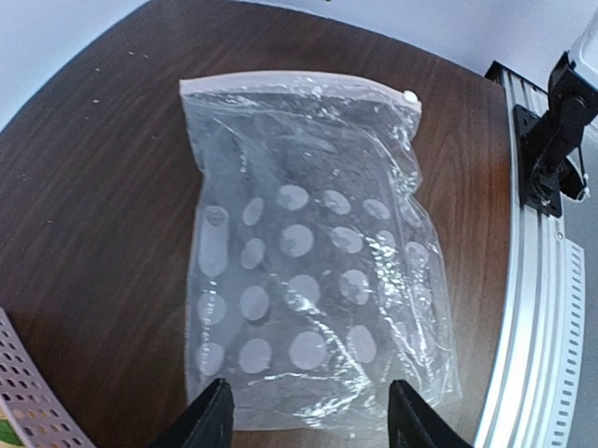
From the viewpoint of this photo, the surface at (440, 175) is 0.323m away.
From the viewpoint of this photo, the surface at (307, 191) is 0.293m away.
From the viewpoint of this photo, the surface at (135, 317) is 0.230m away.
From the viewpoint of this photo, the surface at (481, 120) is 0.376m away.
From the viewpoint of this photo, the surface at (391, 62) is 0.412m away.
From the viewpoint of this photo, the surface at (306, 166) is 0.301m away.
